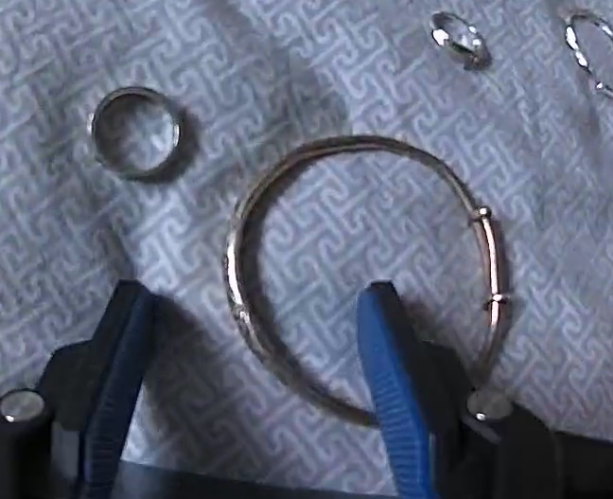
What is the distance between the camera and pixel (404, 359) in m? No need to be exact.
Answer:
0.09 meters
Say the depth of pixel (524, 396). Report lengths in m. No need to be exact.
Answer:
0.13 meters
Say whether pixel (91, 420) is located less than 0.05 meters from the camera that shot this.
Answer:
no
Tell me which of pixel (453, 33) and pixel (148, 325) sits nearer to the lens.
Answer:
pixel (148, 325)
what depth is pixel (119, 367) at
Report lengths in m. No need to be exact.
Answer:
0.09 meters
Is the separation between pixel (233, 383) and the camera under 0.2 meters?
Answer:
yes
